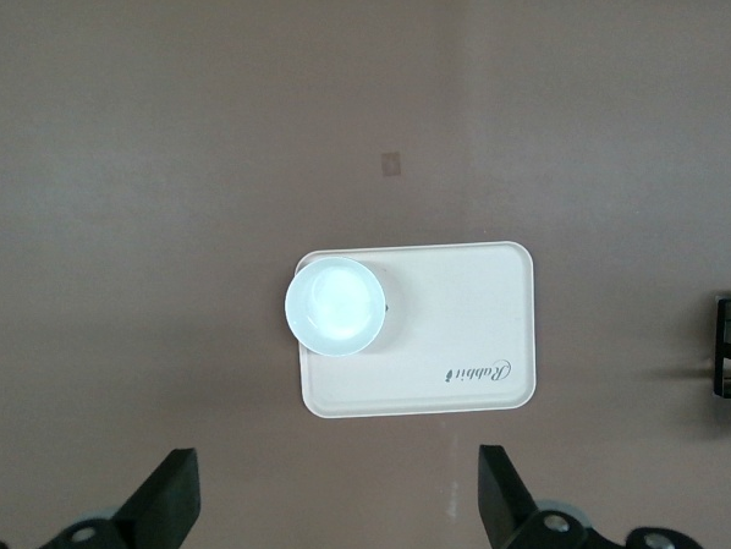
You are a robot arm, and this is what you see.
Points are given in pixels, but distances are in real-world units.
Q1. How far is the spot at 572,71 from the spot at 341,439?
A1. Approximately 561 millimetres.

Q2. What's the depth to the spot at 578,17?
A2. Approximately 590 millimetres.

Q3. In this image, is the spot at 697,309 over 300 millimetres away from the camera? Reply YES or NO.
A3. YES.

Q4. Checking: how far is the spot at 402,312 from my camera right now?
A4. Approximately 617 millimetres.

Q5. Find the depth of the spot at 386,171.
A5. Approximately 605 millimetres.

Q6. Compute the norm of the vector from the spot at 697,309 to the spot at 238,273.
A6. Approximately 603 millimetres.

